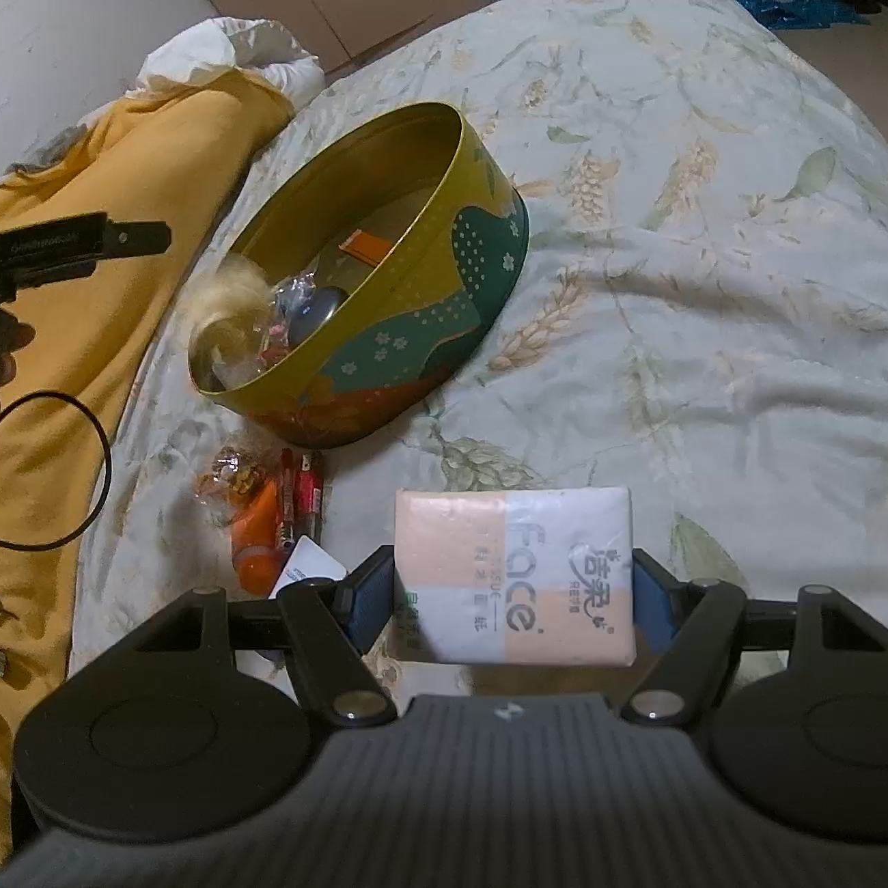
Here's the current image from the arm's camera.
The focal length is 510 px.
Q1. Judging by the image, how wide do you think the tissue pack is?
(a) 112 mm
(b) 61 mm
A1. b

